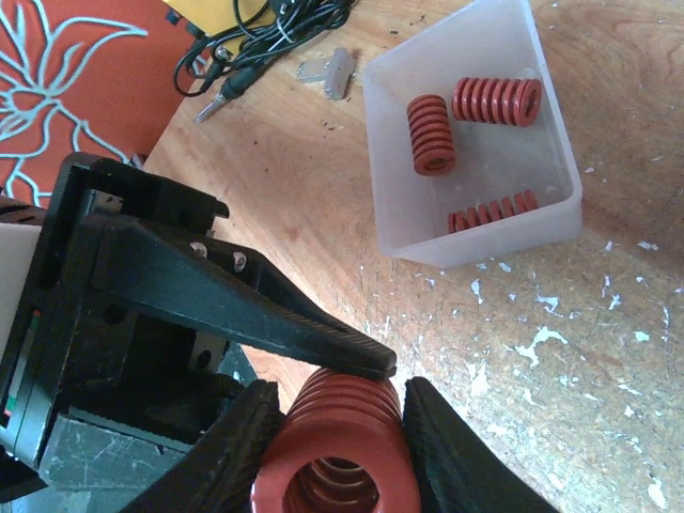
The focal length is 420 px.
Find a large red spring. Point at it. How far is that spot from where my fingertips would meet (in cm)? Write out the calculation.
Where the fingertips would meet: pixel (342, 397), depth ≈ 9.6 cm
Large red spring: pixel (485, 100), depth ≈ 27.2 cm
Forward = object depth − fingertip depth = 27.2 − 9.6 = 17.6 cm
Right of the fingertips ≈ 9.6 cm
Down from the fingertips ≈ -13.4 cm
Total distance = √(forward² + right² + down²) = √(17.6² + 9.6² + (-13.4)²) = 24.1 cm
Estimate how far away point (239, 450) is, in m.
0.064
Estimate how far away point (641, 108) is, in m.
0.243
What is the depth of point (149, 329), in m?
0.131
